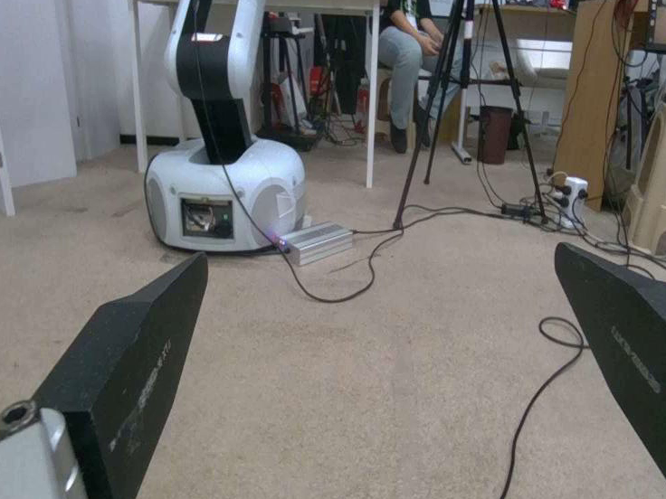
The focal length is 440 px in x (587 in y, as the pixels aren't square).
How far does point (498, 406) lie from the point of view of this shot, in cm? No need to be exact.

87 centimeters

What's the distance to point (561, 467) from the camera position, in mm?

747 millimeters

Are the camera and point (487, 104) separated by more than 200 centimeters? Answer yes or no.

yes

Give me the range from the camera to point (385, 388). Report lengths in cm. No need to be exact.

91 centimeters

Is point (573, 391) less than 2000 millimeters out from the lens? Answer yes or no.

yes

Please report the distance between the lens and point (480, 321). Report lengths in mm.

1130 millimeters

